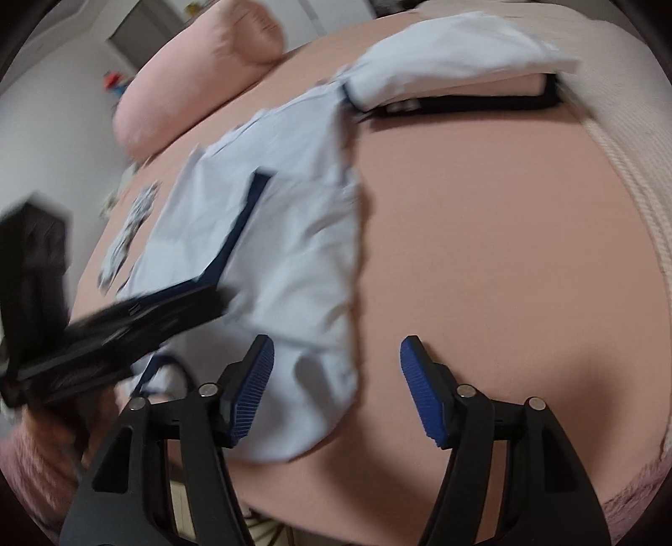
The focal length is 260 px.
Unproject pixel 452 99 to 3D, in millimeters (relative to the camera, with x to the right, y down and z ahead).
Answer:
(131, -199, 218)

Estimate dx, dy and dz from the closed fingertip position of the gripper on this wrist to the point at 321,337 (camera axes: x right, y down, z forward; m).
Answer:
(-0.010, 0.001, 0.032)

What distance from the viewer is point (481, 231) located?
0.527ft

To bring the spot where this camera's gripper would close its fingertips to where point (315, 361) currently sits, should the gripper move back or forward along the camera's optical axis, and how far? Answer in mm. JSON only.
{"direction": "forward", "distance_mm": 27}

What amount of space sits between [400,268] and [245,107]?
69.0 centimetres

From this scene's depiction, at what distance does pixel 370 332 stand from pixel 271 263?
0.087 meters

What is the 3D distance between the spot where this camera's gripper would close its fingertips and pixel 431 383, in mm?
56

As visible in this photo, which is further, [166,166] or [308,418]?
[166,166]

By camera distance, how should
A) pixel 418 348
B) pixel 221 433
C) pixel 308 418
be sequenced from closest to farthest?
pixel 221 433
pixel 418 348
pixel 308 418

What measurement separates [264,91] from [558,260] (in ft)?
2.596

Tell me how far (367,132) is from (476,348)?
0.255 m

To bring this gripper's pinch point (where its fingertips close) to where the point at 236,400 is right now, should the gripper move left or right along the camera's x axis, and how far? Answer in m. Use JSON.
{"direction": "left", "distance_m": 0.033}

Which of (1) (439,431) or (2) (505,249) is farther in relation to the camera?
(2) (505,249)

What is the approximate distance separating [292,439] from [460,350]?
0.383ft

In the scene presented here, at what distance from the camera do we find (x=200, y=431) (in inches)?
2.24

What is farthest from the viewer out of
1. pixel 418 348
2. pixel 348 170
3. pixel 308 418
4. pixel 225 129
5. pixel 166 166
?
pixel 166 166

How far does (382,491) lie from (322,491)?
1.58 inches

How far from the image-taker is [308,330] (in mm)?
163

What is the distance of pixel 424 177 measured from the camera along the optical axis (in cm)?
20.3

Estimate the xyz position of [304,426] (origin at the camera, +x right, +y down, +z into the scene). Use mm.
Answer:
(-19, 91, 139)

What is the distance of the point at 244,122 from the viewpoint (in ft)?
1.641

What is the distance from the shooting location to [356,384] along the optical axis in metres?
0.151

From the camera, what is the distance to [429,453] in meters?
0.116

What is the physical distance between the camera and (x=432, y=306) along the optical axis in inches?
6.13

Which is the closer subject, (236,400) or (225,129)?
(236,400)

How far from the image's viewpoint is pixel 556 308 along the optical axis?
0.379ft

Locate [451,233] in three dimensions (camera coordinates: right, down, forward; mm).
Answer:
(83, -32, 171)
